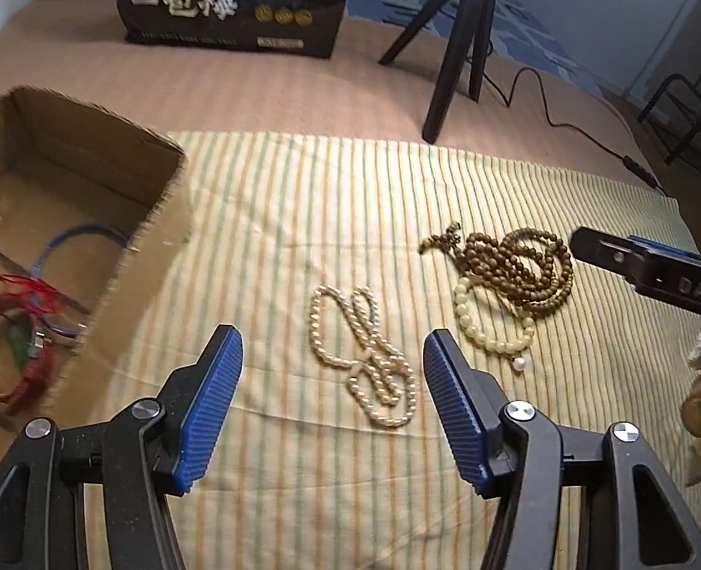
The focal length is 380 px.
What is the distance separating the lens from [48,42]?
26.4cm

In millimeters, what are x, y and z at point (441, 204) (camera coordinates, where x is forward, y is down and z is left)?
(274, -59, -68)

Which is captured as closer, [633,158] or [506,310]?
[506,310]

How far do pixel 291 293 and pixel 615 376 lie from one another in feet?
0.818

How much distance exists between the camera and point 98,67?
266 millimetres

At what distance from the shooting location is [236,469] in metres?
0.162

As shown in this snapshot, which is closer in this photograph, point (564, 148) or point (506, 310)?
point (506, 310)

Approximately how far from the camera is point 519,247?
269 millimetres

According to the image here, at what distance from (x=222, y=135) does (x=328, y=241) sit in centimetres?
11.7

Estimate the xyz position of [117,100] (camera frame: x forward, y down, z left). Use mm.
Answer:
(252, -151, 197)

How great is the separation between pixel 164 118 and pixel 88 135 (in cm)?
9.2

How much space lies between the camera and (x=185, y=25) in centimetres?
28.5

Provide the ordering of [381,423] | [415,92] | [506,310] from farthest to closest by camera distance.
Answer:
1. [415,92]
2. [506,310]
3. [381,423]

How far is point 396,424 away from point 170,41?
1.318ft

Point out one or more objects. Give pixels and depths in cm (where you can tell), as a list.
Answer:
- red bracelet (2, 355)
- pearl necklace (366, 349)
- brown beads (513, 268): 25.5 cm

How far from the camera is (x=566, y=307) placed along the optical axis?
257mm

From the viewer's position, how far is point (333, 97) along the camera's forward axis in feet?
1.028

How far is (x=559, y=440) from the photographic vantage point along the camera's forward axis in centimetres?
6.7
